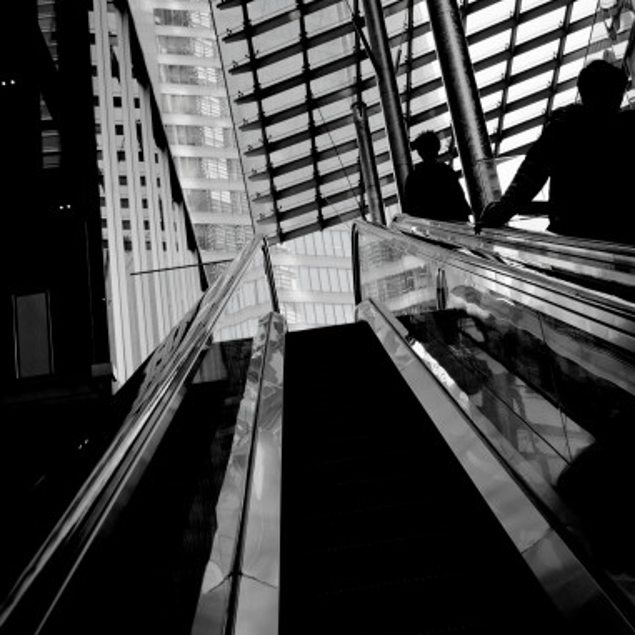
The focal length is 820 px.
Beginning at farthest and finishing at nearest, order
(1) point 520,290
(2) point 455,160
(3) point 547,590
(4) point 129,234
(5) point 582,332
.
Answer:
(2) point 455,160
(4) point 129,234
(1) point 520,290
(5) point 582,332
(3) point 547,590

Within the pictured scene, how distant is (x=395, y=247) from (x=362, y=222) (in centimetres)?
232

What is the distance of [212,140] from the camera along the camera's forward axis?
1739 inches

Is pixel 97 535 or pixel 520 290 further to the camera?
pixel 520 290

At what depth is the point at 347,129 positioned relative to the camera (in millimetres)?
29549

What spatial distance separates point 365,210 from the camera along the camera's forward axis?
34429 millimetres

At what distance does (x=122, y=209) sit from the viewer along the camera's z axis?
961 centimetres

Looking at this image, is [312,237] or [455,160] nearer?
[455,160]

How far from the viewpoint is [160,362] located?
9.10 ft

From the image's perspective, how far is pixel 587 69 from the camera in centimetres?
399

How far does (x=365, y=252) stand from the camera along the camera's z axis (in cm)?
1054

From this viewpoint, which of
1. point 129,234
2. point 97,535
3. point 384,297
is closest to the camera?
point 97,535

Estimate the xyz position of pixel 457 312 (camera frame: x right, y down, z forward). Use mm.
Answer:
(844, -34, 4909)

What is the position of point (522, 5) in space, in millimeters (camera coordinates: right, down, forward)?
(6185, -9407, 24048)

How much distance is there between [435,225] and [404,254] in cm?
81

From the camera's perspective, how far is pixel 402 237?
687 cm

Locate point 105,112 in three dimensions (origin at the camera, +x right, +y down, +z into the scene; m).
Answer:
(-2.32, -2.25, 8.85)

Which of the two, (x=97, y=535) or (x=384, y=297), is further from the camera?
(x=384, y=297)

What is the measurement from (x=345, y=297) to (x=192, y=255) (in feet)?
118

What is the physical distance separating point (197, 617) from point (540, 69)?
28691 mm

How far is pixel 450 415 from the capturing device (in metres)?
3.73

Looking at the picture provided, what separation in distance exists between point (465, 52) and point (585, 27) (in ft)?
56.4

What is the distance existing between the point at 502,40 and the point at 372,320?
21797mm
